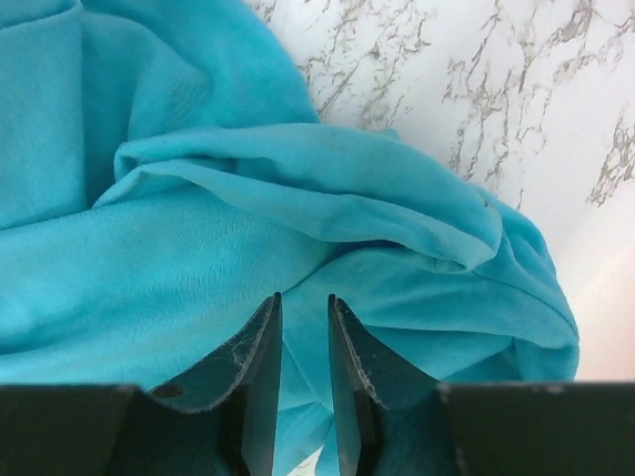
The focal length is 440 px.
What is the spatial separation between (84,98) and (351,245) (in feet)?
0.355

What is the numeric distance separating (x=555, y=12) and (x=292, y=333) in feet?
0.661

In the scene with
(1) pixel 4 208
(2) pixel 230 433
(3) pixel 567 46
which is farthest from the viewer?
(3) pixel 567 46

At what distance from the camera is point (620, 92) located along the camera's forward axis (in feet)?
0.780

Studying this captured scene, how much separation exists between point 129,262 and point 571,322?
16.3 centimetres

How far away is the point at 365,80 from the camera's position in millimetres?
196

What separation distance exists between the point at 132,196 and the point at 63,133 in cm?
2.8

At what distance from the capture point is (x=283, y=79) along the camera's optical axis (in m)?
0.175

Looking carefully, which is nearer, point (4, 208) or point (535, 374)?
point (4, 208)

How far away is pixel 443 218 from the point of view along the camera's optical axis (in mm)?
158

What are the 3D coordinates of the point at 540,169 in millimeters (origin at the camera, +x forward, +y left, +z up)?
(232, -118, 36)

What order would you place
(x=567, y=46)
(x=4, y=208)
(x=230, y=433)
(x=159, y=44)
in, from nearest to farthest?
(x=230, y=433), (x=4, y=208), (x=159, y=44), (x=567, y=46)

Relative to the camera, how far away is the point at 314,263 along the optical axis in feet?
0.568

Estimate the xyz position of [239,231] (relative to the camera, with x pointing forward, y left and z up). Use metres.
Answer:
(0.159, 0.029, 0.002)

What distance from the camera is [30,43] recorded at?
0.388 feet

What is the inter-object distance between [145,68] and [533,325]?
0.170 m

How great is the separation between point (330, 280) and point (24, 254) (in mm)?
106

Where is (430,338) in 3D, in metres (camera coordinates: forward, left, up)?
(0.174, -0.045, -0.041)

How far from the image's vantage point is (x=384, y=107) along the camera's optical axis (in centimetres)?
20.1

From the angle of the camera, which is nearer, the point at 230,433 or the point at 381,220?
the point at 230,433

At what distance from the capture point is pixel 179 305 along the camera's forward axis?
15.9 cm

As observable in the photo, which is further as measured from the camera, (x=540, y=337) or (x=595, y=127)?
(x=595, y=127)

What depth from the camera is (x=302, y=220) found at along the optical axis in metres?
0.150
